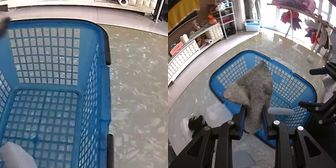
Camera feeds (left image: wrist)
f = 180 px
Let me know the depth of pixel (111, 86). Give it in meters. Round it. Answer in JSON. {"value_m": 0.35}
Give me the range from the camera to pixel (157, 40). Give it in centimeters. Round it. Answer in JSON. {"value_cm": 50}
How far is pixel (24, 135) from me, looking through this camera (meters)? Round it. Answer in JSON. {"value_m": 0.26}
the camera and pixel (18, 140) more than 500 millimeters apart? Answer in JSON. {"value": false}
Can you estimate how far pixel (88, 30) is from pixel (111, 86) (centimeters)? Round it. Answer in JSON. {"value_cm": 14}
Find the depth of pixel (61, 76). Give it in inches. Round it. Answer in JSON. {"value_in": 12}
